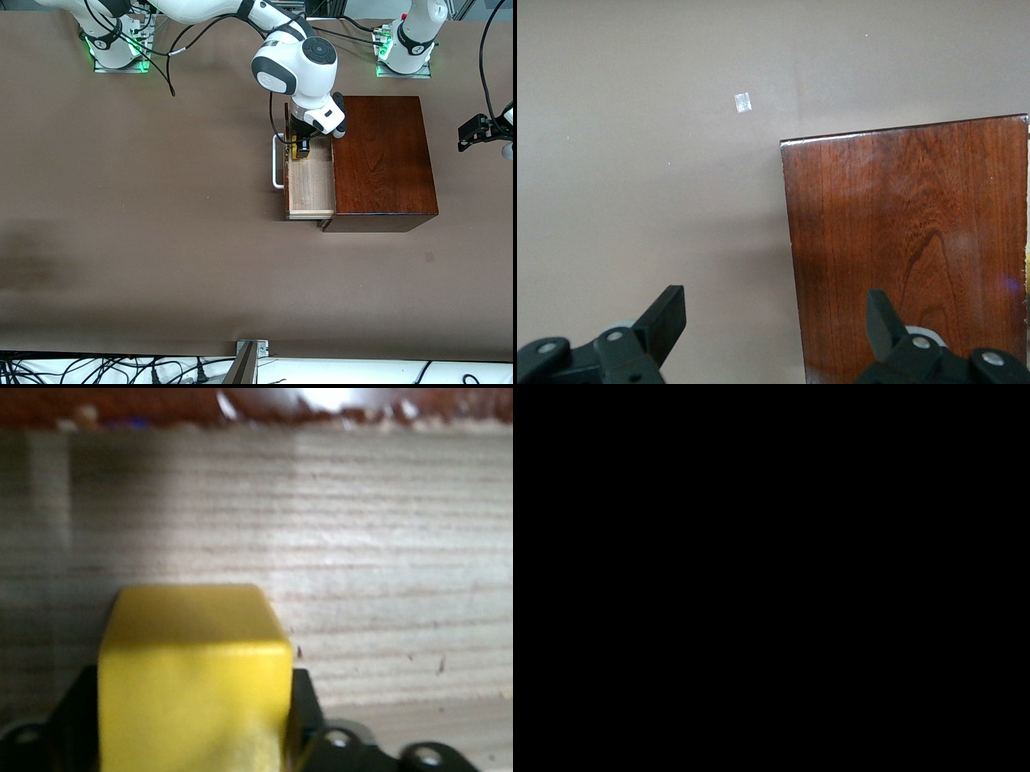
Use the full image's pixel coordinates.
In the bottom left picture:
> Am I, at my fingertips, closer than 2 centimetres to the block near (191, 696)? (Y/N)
N
